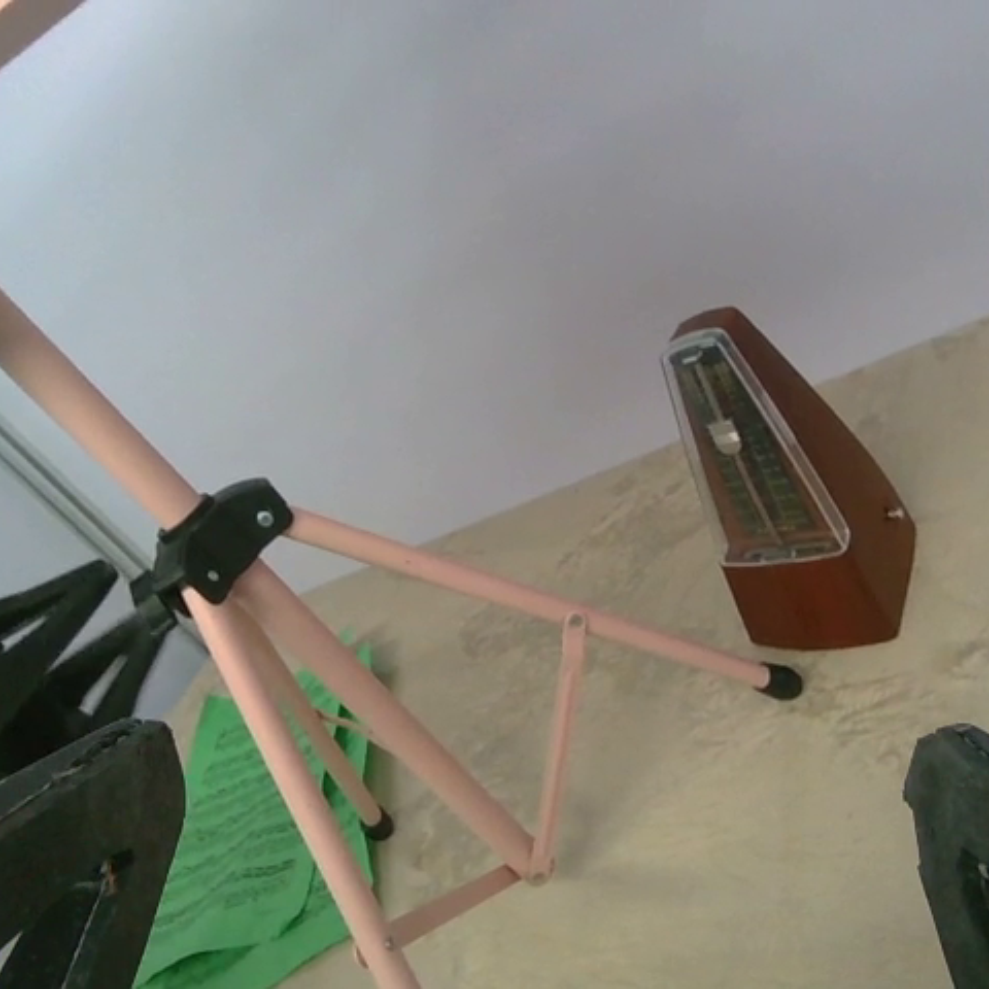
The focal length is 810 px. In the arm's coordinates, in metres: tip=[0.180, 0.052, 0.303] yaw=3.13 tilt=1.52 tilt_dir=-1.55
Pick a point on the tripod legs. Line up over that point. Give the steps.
Tripod legs: at (503, 592)
Where the gripper would land: below the picture
Error right in the picture ≈ -0.097 m
Error up in the picture ≈ 0.239 m
Picture right, in the arm's axes = (cos(yaw), sin(yaw)) = (cos(3.13), sin(3.13)) = (-1.000, 0.012)
Picture up, in the arm's axes = (-sin(yaw), cos(yaw)) = (-0.012, -1.000)
Move = error right × picture right + error up × picture up = -0.097 × (-1.000, 0.012) + 0.239 × (-0.012, -1.000) = (0.094, -0.240) m
Goal = tip + move = (0.180, 0.052) + (0.094, -0.240) = (0.274, -0.188) m
Distance to move = √(0.094² + (-0.240)²) = 0.258 m
Lined up before moving (within 0.02 m)? 0.258 ≥ 0.02, so no
